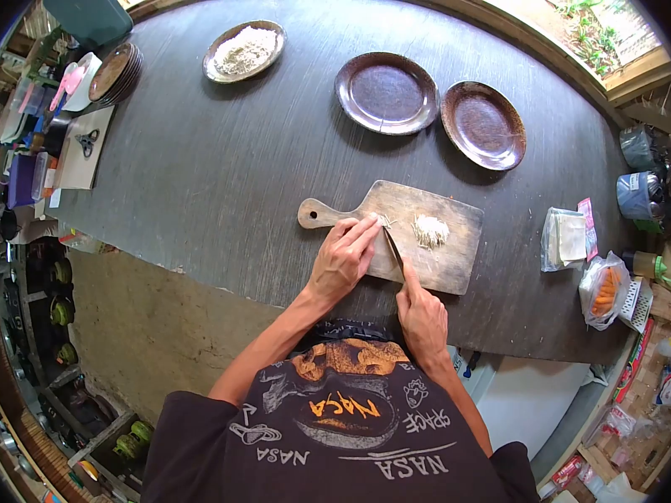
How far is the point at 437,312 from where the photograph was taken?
361mm

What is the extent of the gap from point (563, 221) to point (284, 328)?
0.59 meters

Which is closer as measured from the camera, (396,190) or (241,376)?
(241,376)

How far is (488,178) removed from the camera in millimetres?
414

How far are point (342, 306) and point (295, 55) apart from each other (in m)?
0.51

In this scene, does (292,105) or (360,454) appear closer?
(360,454)

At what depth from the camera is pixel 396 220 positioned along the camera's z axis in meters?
0.42

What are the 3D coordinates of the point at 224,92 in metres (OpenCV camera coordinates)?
(-0.226, -0.333, 0.422)

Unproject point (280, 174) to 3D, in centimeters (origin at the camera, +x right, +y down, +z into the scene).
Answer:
(-9.6, -13.6, 43.2)

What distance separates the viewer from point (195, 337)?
1.47 m

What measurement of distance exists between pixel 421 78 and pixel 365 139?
17.6 cm

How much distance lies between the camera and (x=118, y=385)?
5.188ft

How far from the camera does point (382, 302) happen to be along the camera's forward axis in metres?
0.44

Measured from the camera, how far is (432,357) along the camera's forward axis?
1.133 ft

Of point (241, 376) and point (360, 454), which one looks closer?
point (360, 454)

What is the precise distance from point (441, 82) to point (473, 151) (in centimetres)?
16.6

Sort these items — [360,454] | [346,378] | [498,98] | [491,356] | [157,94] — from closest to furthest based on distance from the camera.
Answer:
1. [360,454]
2. [346,378]
3. [498,98]
4. [157,94]
5. [491,356]

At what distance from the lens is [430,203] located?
1.351ft

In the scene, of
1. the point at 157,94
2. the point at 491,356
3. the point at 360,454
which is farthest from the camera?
the point at 491,356

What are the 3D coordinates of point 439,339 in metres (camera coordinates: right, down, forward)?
(0.159, 0.133, 0.353)

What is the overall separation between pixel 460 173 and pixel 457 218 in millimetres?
87

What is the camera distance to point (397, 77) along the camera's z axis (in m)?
0.40

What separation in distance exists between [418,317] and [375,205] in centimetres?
19.1
